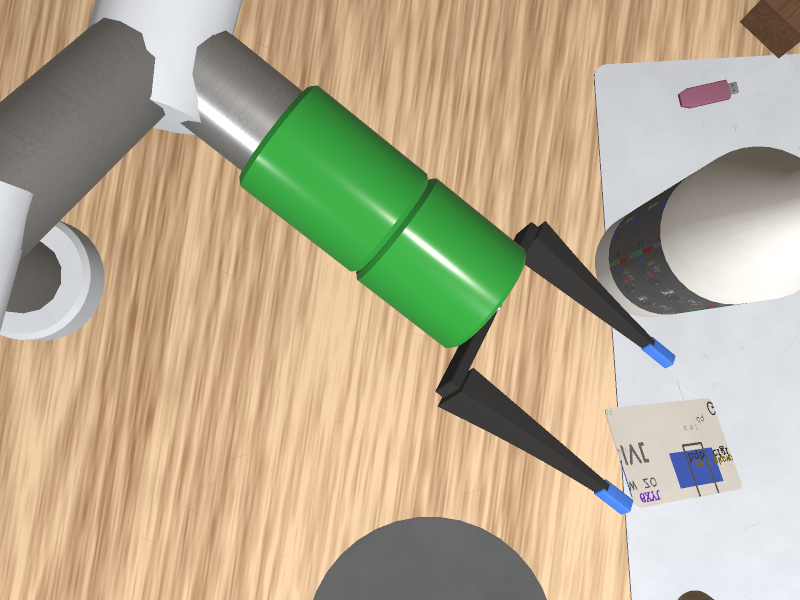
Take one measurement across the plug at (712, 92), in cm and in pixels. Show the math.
Actual size ≈ 4.4 cm
Opposite edges: (679, 100), (737, 87)
Size in the image = sqrt((737 - 679)^2 + (100 - 87)^2) = 59 px
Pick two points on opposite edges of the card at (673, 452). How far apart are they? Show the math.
Actual size ≈ 5.4 cm
Opposite edges: (664, 402), (683, 499)
Size in the image = sqrt((683 - 664)^2 + (499 - 402)^2) = 99 px
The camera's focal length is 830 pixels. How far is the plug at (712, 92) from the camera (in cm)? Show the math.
Distance from the camera = focal length * actual size / size in the image = 830 * 4.4 / 59 = 61.9 cm
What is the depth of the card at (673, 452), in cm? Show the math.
Distance from the camera = focal length * actual size / size in the image = 830 * 5.4 / 99 = 45.3 cm
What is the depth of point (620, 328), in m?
0.48
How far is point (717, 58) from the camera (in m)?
0.60
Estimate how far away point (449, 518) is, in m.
0.58
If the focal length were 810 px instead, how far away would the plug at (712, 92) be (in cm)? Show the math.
Distance from the camera = focal length * actual size / size in the image = 810 * 4.4 / 59 = 60.4 cm
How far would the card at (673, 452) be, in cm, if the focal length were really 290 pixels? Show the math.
Distance from the camera = focal length * actual size / size in the image = 290 * 5.4 / 99 = 15.8 cm
